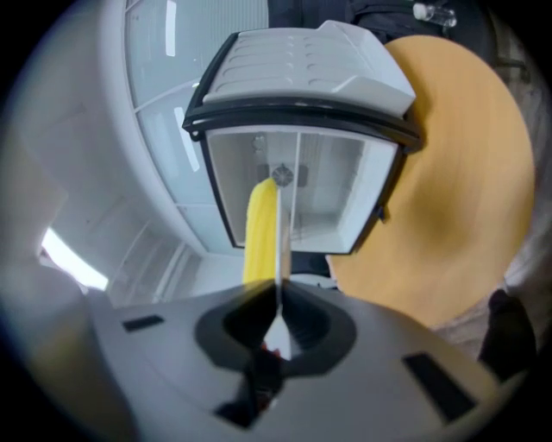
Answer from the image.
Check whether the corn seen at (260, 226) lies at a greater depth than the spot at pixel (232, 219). no
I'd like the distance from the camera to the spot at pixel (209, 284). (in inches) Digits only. 71.7
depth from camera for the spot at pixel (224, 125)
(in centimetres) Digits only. 20.4
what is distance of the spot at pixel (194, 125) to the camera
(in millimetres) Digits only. 183
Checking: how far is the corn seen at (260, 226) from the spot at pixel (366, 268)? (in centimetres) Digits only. 42.4
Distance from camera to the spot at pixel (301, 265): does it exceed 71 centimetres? yes
